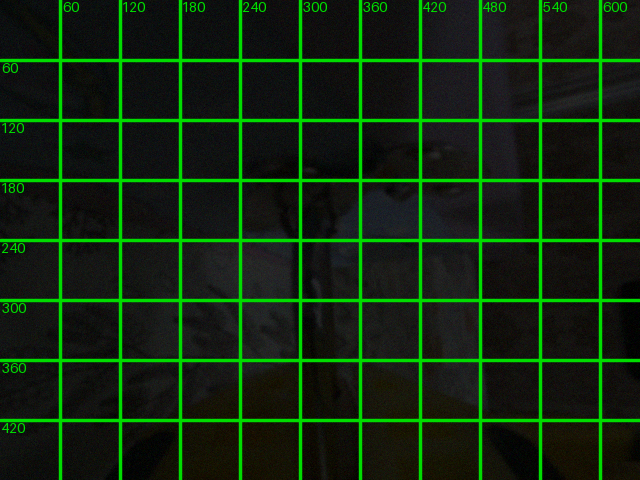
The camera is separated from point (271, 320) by 13 cm.
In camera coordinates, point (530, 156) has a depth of 70 cm.
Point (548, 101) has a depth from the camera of 68 cm.
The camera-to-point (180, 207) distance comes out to 8 cm.
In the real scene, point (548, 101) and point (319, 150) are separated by 78 cm, point to point.
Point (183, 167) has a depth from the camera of 6 cm.
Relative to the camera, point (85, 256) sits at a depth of 8 cm.
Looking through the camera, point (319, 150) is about 6 cm away.
